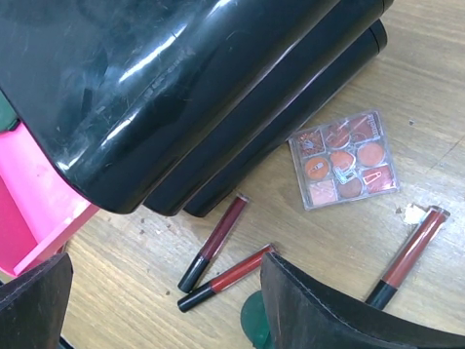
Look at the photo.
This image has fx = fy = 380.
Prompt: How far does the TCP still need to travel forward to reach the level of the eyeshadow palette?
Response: About 5.7 in

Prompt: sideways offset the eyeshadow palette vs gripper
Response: 5.4 in right

